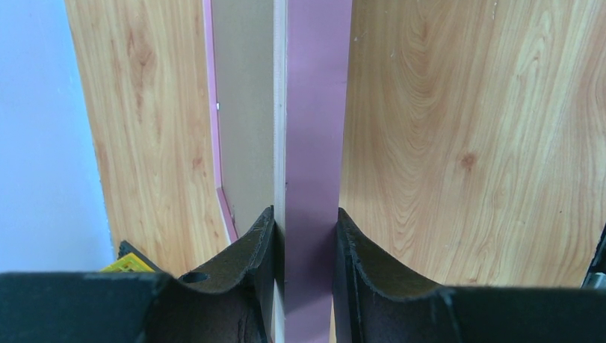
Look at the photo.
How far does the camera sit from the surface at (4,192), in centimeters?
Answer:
About 48.8 cm.
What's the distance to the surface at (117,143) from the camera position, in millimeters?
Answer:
About 540 mm.
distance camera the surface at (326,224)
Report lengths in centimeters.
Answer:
About 11.4 cm.
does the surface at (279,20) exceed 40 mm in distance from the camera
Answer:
Yes.
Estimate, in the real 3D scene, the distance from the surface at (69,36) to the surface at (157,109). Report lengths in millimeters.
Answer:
About 210 mm.
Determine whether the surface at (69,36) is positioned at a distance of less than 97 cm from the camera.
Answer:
Yes.
